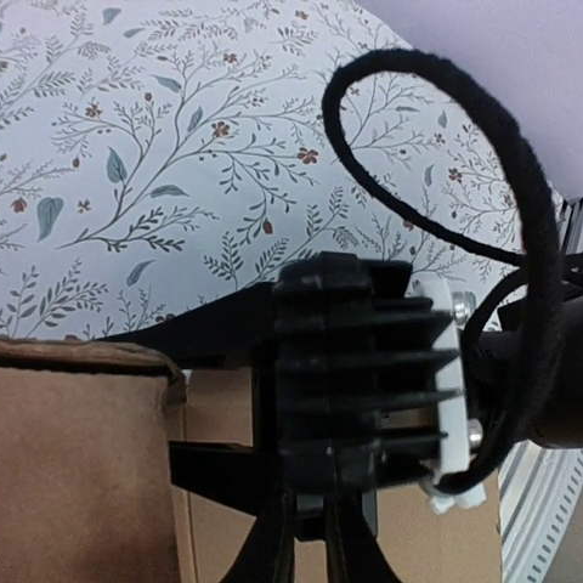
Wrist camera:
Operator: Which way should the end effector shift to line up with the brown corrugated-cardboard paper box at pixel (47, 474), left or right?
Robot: Left for the brown corrugated-cardboard paper box at pixel (47, 474).
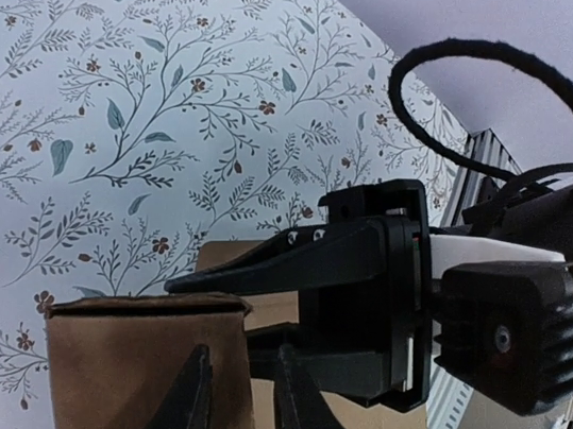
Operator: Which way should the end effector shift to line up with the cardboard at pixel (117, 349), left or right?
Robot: Left for the cardboard at pixel (117, 349).
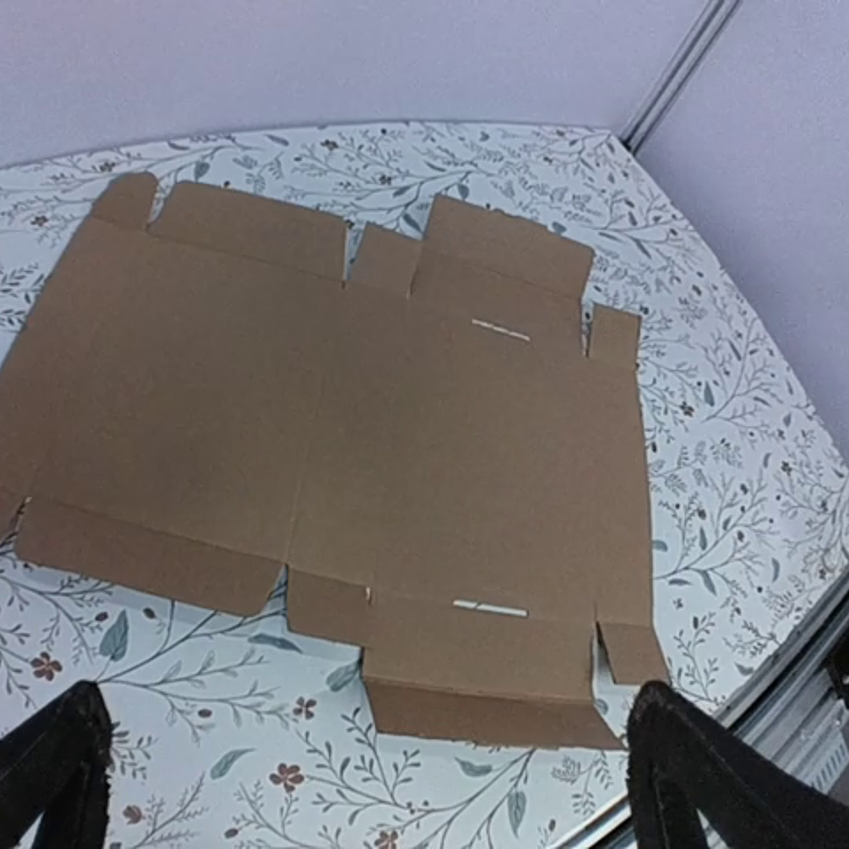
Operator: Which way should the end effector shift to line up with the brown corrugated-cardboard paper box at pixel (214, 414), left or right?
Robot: Left for the brown corrugated-cardboard paper box at pixel (214, 414).
